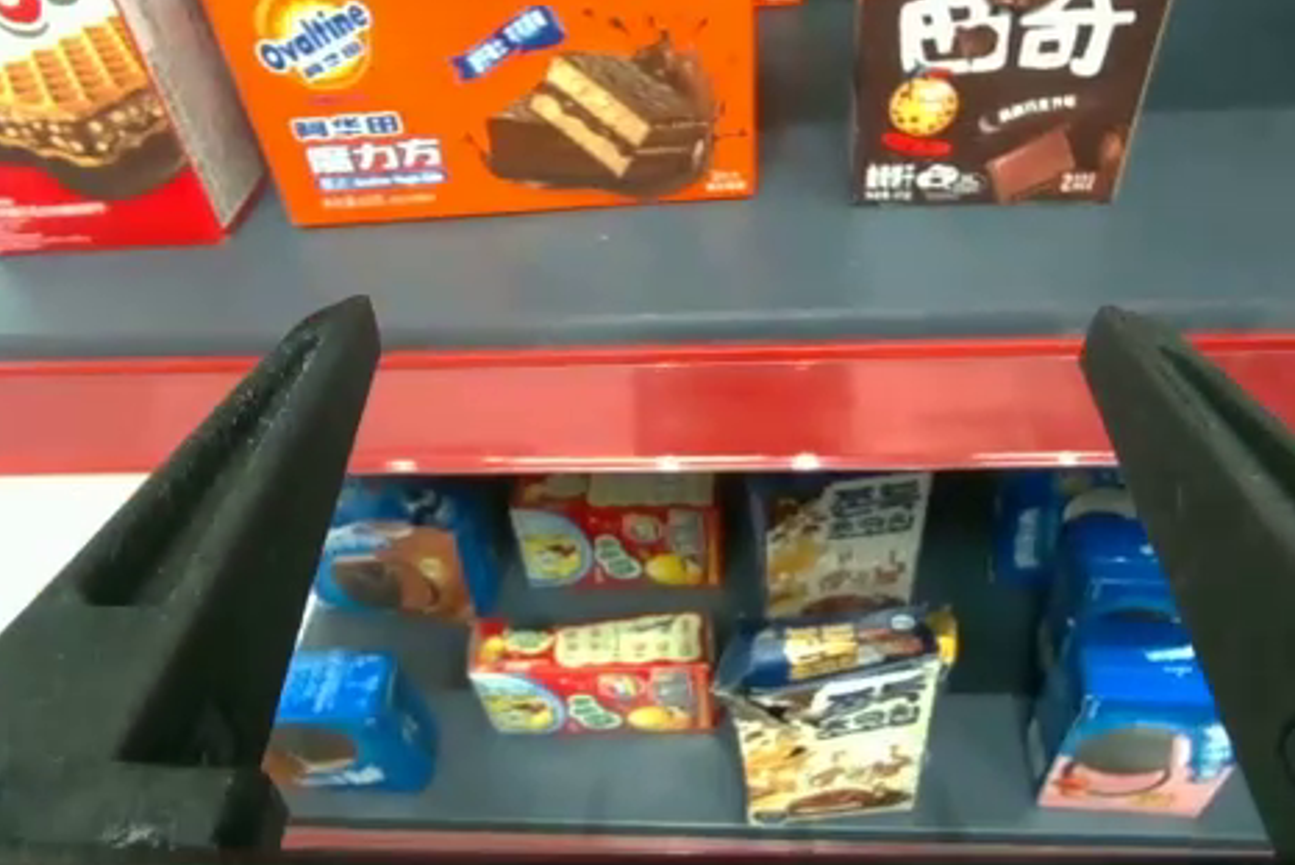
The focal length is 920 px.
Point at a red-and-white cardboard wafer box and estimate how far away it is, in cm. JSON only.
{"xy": [20, 54], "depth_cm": 29.9}
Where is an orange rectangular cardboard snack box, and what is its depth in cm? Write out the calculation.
Location: (476, 40)
Edge pixels: (231, 72), (757, 36)
Apparent size = √((757 - 231)² + (72 - 36)²) = 527 px
Real size ≈ 17.5 cm
Distance from the camera = focal length · real size / apparent size = 920 · 17.5 / 527 = 30.6 cm
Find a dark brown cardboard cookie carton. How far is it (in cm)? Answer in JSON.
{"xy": [1024, 26], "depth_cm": 27.8}
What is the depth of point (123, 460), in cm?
33.1
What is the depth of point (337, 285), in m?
0.32
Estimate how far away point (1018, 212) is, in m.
0.32
